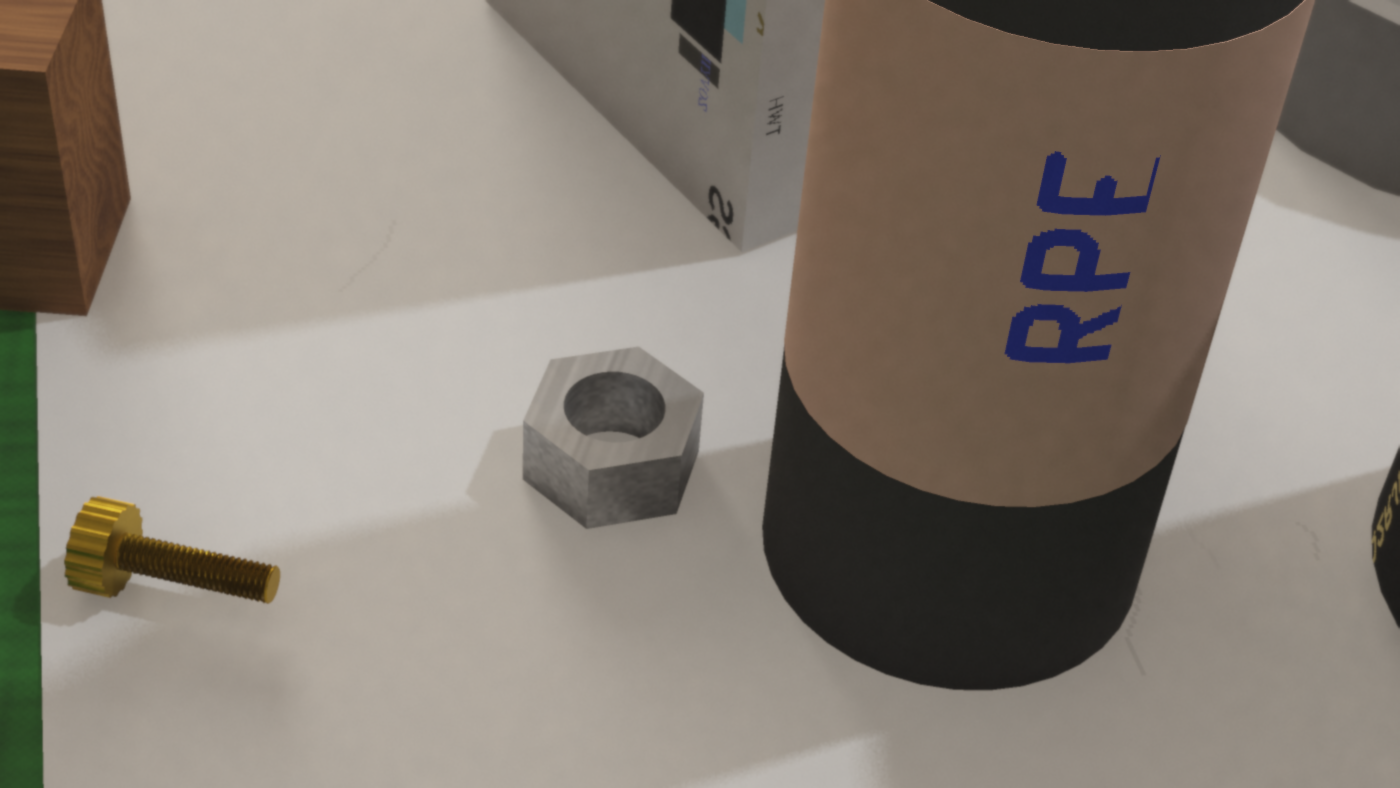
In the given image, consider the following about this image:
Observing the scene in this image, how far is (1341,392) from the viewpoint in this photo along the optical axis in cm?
38.3

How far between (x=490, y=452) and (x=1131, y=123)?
0.138 metres

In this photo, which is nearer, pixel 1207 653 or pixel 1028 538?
pixel 1028 538

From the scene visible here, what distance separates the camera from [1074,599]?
0.320m

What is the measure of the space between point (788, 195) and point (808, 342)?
0.309ft

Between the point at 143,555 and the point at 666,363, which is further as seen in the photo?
the point at 666,363

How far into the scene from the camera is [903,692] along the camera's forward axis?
0.328 metres

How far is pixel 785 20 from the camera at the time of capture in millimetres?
367

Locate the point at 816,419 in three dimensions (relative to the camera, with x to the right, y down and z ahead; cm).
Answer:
(1.6, 0.4, 31.1)

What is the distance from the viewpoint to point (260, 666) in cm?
32.4

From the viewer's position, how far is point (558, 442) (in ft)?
1.123

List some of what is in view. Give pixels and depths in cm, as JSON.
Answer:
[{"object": "bolt", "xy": [126, 551], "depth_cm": 32.6}]

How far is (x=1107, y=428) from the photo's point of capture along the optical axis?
29.4cm

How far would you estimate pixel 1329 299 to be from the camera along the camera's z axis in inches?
15.78

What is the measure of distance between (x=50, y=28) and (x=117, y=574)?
8.9cm

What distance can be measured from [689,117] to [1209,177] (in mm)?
145

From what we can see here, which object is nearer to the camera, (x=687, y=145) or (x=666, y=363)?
(x=666, y=363)

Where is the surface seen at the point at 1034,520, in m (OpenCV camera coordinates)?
(0.046, 0.017, 0.304)
